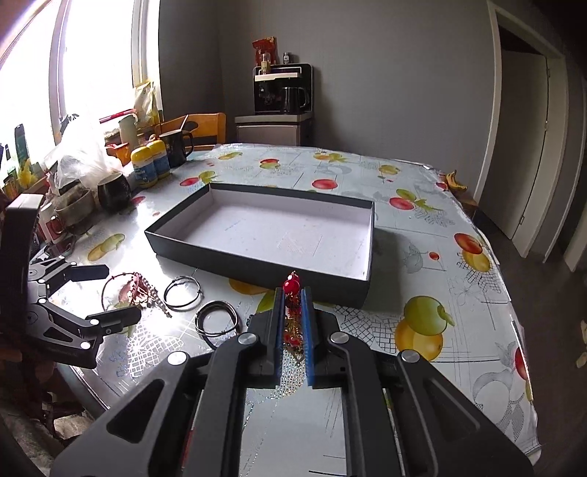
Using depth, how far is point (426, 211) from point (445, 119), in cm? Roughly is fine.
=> About 124 cm, straight-line.
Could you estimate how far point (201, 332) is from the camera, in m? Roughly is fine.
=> About 0.19 m.
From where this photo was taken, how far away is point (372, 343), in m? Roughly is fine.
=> It's 0.18 m away.
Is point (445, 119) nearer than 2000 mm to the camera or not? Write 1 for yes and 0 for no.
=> 1
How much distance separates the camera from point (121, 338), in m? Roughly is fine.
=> Depth: 0.18 m.
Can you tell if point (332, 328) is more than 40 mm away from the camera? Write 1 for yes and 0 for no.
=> 1
